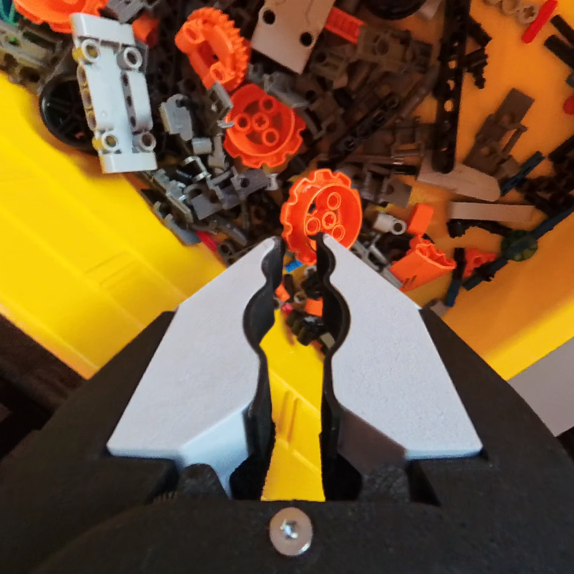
camera-nearest of pixel (326, 88) and pixel (159, 209): pixel (326, 88)
pixel (429, 249) camera range: 17.5cm
pixel (25, 366) depth estimate: 120.8cm
pixel (57, 191) distance from pixel (25, 366): 131.1cm
pixel (134, 279) camera distance: 15.0cm
viewer distance to pixel (57, 191): 15.1cm
pixel (573, 236) distance from viewpoint: 15.9cm
distance between pixel (134, 279) and pixel (326, 88): 11.4cm
